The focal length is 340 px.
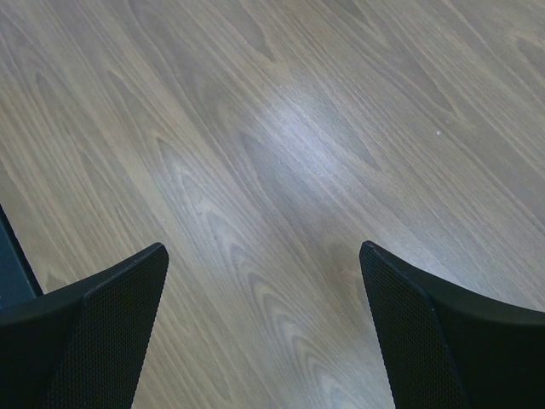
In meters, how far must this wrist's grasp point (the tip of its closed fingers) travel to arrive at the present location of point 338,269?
0.133

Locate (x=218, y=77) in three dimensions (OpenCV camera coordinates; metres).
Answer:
(-0.053, -0.120, 0.311)

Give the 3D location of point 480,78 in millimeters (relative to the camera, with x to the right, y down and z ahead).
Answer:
(161, -100, 259)

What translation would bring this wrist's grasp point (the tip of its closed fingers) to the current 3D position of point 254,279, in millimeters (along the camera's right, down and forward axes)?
(-11, 41, 130)

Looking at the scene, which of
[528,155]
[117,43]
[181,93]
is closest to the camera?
[528,155]

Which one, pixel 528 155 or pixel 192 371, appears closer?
pixel 528 155

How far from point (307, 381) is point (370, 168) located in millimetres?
175

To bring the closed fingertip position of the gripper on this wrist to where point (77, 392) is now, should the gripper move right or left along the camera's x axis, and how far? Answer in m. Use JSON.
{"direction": "left", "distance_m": 0.043}

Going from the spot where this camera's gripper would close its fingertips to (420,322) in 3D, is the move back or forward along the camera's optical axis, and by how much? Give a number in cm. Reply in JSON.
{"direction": "back", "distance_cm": 6.1}

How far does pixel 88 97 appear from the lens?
1.124ft

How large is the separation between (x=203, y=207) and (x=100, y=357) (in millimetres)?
210

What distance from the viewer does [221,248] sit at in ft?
0.949

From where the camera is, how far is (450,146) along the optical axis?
0.846ft

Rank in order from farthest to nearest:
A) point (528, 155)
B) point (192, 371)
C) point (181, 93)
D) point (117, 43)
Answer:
point (117, 43) > point (181, 93) > point (192, 371) > point (528, 155)

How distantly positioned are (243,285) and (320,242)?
2.93 inches

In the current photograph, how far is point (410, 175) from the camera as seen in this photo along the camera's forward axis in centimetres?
26.2

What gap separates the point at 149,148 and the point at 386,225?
22.5 centimetres

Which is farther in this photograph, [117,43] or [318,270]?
[117,43]

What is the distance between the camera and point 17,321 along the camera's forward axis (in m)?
0.068

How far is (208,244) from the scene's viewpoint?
293 mm

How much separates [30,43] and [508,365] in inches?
19.33

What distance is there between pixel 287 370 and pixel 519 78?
289 mm

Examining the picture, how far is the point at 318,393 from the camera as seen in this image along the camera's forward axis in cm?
25.7

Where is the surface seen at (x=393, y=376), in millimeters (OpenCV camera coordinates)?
(40, 56, 110)

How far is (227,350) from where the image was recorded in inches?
10.91

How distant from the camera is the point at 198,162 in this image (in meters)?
0.304

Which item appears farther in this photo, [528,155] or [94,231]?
[94,231]
